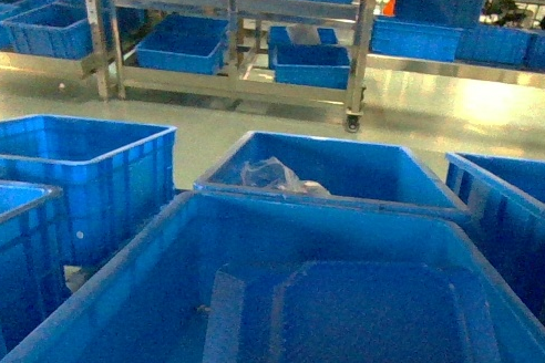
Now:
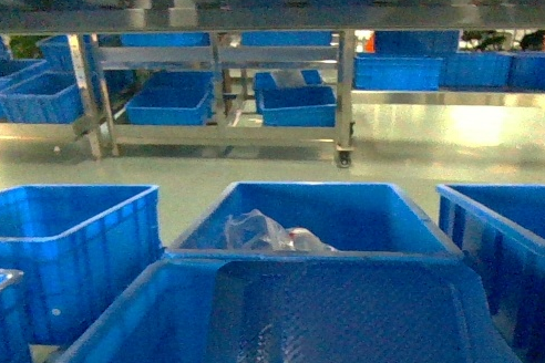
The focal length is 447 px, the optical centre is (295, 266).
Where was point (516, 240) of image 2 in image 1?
[519, 204]
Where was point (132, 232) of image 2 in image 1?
[150, 170]
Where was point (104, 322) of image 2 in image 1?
[147, 234]
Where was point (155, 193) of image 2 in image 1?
[173, 134]
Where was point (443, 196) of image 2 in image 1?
[452, 163]
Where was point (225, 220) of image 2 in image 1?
[242, 166]
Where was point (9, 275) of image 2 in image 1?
[49, 189]
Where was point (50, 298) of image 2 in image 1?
[75, 221]
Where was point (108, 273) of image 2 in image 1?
[127, 205]
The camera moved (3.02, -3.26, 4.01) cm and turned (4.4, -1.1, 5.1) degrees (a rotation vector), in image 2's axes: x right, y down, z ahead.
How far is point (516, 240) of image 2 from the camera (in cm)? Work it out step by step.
In image 1: (519, 204)
Lens distortion: small
Corrected for the turn = (519, 204) rotated by (-4.4, 1.1, -5.1) degrees = (523, 218)
Parallax in y = 218 - 240 = -22 px
Pixels from centre = 218 - 266 = -48 px
Depth = (focal length × move down - pixels from centre × move ahead) / parallax = (447 × (-3.26) - (-48) × 4.01) / (-22) = (-1457.22 - (-192.48)) / (-22) = -1264.74 / (-22) = 57.5 cm
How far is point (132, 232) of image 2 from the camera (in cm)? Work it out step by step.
In image 1: (150, 170)
Lens distortion: small
Corrected for the turn = (150, 170) rotated by (-4.4, 1.1, -5.1) degrees = (155, 218)
Parallax in x = 155 - 132 = 23 px
Pixels from centre = 155 - 295 = -140 px
Depth = (focal length × move right - pixels from centre × move ahead) / parallax = (447 × 3.02 - (-140) × 4.01) / 23 = (1349.94 - (-561.4)) / 23 = 1911.34 / 23 = 83.1 cm
